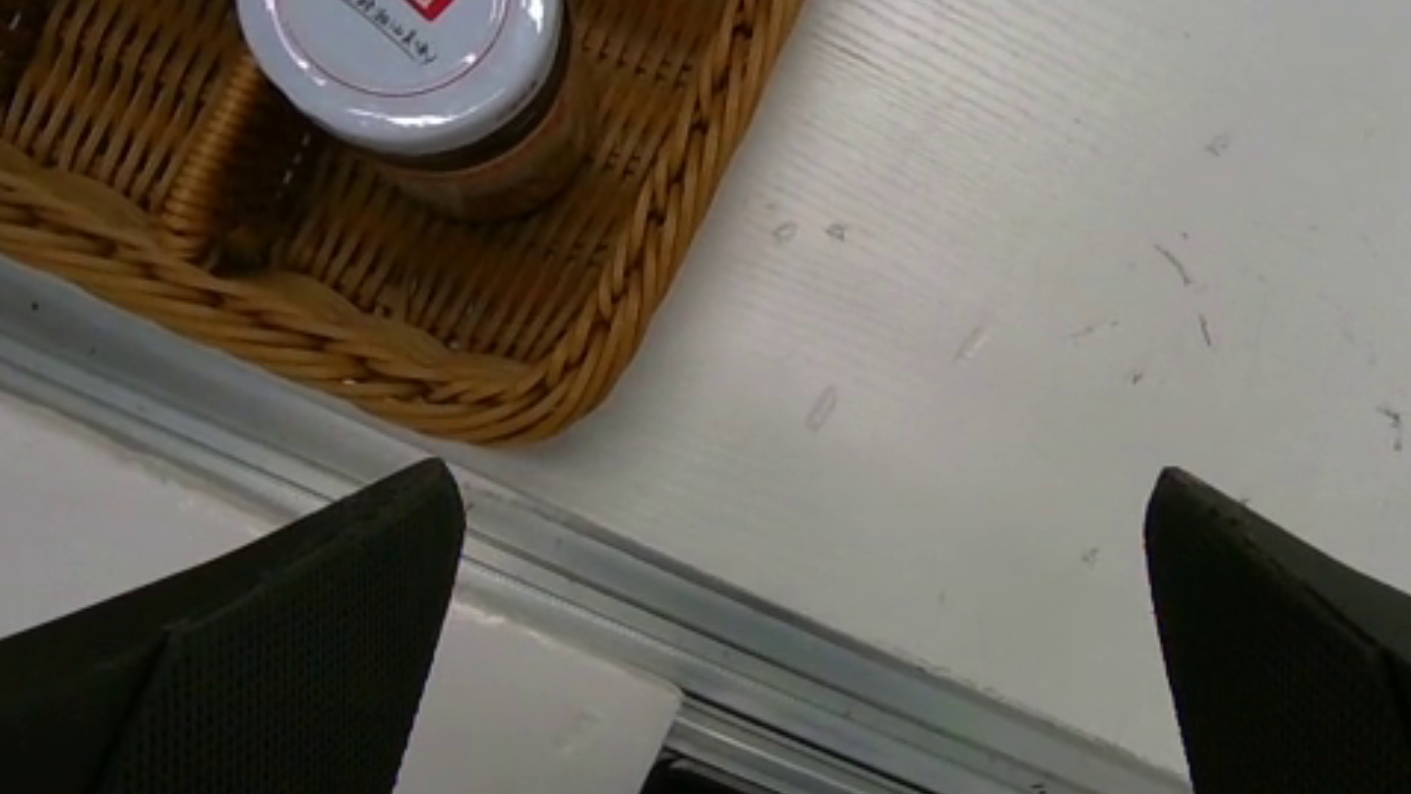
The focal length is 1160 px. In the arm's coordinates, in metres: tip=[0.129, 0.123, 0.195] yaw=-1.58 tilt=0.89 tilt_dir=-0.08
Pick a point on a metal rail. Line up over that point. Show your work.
Metal rail: at (875, 674)
Spot straight below the gripper: (764, 420)
Error right in the picture ≈ 0.034 m
Error up in the picture ≈ -0.075 m
Picture right, in the arm's axes = (cos(yaw), sin(yaw)) = (cos(-1.58), sin(-1.58)) = (-0.009, -1.000)
Picture up, in the arm's axes = (-sin(yaw), cos(yaw)) = (1.000, -0.009)
Move = error right × picture right + error up × picture up = 0.034 × (-0.009, -1.000) + (-0.075) × (1.000, -0.009) = (-0.075, -0.033) m
New position = tip + move = (0.129, 0.123) + (-0.075, -0.033) = (0.054, 0.090) m
Length of the move = √((-0.075)² + (-0.033)²) = 0.082 m
Lined up already (within 0.02 m)? 0.082 ≥ 0.02, so no
